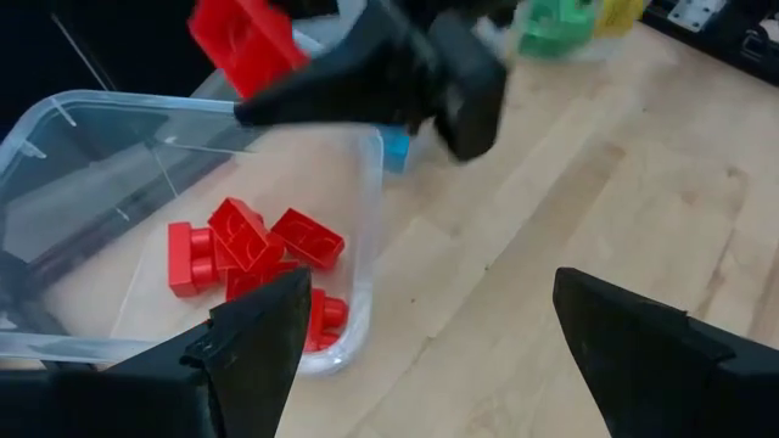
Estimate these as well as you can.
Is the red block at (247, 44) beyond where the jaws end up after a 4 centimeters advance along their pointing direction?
Yes.

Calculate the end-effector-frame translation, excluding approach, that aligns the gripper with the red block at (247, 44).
7.8 centimeters left and 7.1 centimeters up.

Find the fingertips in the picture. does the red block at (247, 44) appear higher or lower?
Higher.

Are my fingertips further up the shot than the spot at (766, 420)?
Yes.

